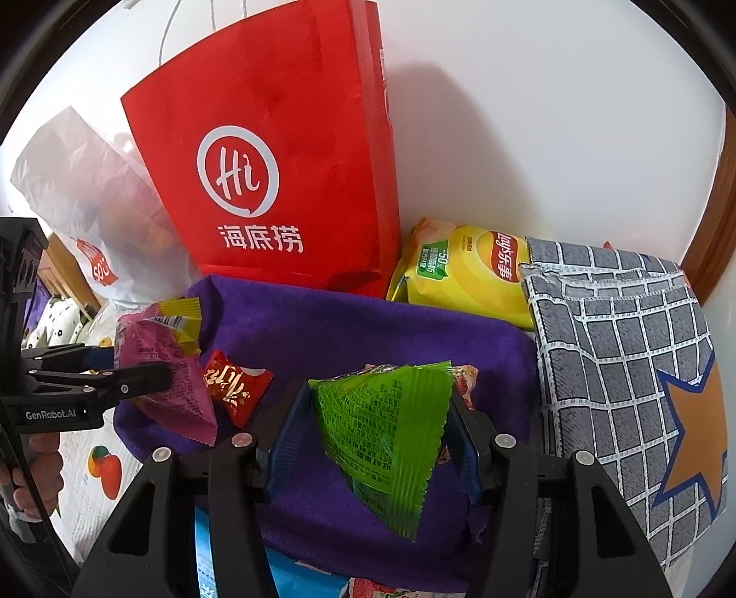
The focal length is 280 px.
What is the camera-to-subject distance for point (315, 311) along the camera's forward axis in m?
0.26

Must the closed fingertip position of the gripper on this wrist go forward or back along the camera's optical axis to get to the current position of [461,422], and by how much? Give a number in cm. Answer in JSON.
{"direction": "back", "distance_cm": 4.5}

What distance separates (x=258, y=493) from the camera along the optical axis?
0.06 m

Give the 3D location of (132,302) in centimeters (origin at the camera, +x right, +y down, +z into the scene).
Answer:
(-34.9, -1.5, 29.9)

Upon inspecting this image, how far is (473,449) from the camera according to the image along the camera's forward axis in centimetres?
7.3

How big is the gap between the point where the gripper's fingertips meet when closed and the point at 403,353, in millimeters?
110

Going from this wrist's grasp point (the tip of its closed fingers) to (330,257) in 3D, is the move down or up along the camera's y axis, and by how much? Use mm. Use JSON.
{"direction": "up", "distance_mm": 82}

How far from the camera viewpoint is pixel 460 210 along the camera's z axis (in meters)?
0.29

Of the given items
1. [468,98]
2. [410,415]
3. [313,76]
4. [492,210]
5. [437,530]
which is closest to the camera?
[410,415]

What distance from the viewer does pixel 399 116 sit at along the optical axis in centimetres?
23.3

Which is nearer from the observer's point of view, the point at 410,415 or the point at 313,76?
the point at 410,415

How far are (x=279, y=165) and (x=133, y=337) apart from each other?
0.16m

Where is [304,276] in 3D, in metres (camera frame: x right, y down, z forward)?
(-0.064, -0.034, 0.253)

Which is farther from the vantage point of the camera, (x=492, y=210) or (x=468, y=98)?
(x=492, y=210)

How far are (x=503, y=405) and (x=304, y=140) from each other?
8.83 inches

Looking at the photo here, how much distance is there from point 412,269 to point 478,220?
11.8 centimetres

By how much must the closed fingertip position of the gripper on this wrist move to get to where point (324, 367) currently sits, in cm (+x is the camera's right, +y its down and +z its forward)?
(-4.3, 1.1, 11.0)

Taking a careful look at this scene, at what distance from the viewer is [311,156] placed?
0.530 feet

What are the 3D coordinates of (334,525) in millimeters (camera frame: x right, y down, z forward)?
(-28, 148, 156)

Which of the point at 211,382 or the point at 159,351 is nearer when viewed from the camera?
the point at 159,351

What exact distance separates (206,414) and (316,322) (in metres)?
0.13

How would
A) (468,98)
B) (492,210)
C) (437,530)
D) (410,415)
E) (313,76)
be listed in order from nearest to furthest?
(410,415) → (313,76) → (437,530) → (468,98) → (492,210)

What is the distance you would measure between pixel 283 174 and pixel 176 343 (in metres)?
0.14

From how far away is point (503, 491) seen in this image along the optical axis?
0.184ft

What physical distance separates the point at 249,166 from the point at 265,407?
19.3 centimetres

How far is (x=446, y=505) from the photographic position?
155 mm

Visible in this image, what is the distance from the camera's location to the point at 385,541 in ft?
0.48
